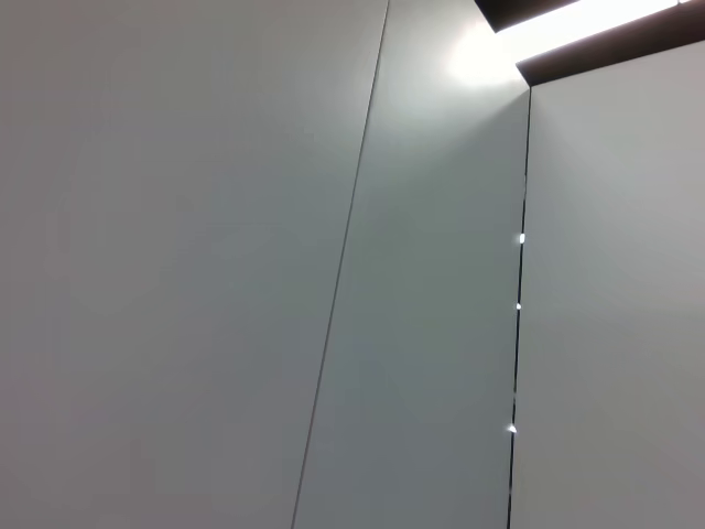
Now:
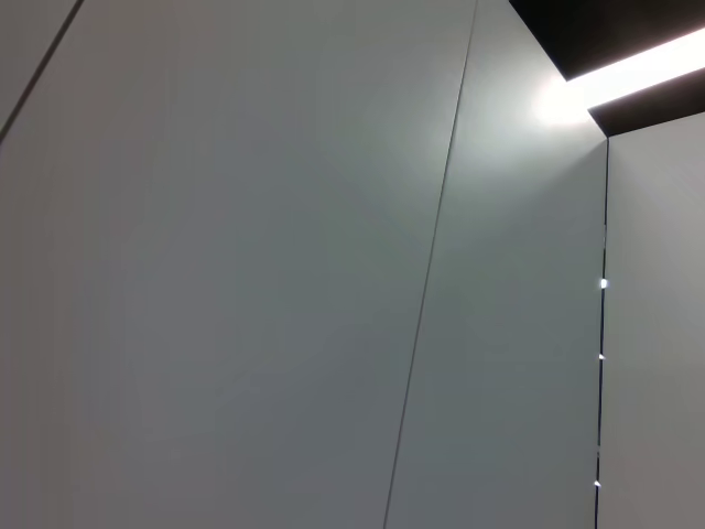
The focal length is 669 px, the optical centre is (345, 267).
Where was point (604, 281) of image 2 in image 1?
[522, 236]
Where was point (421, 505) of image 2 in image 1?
[336, 458]
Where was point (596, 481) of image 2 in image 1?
[512, 426]
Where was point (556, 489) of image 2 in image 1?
[472, 436]
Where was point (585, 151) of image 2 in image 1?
[508, 100]
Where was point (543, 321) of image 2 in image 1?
[463, 272]
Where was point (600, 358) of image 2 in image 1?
[518, 308]
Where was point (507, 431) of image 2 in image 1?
[425, 381]
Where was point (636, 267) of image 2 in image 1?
[554, 218]
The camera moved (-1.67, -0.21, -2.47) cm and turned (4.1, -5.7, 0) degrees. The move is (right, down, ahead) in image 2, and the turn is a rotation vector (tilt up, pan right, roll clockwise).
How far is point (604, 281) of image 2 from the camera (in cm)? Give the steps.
Same point in image 1: (522, 236)
Lens distortion: small
Corrected for the turn = (522, 236) rotated by (-4.1, 5.7, 0) degrees = (595, 284)
Disparity in x = 595 − 604 = -9 px, too small to triangulate
Depth by eye ≈ 105.9 cm
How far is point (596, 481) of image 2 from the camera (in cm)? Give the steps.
Same point in image 1: (512, 426)
Lens distortion: small
Corrected for the turn = (512, 426) rotated by (-4.1, 5.7, 0) degrees = (589, 483)
Disparity in x = 589 − 596 = -7 px, too small to triangulate
Depth by eye ≈ 90.3 cm
